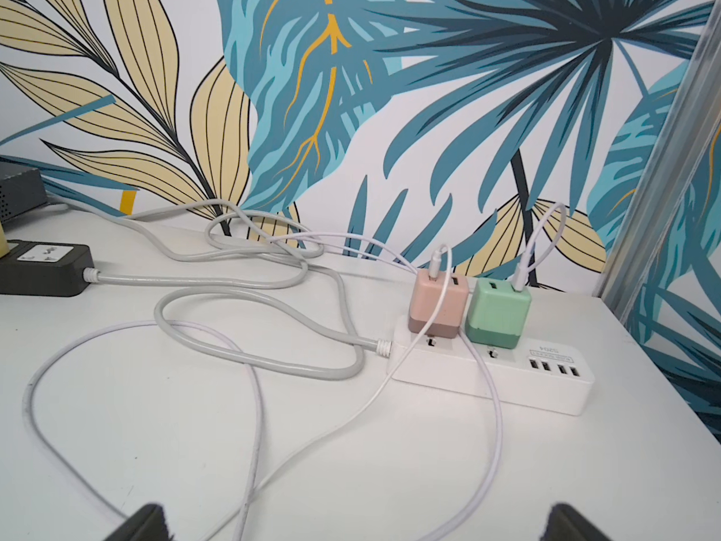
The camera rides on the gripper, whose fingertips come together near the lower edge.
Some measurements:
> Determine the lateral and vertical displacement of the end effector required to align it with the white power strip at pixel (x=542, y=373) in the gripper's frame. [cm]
Go 14.4 centimetres to the right and 9.3 centimetres down.
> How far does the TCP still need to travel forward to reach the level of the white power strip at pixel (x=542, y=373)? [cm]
Approximately 18.7 centimetres.
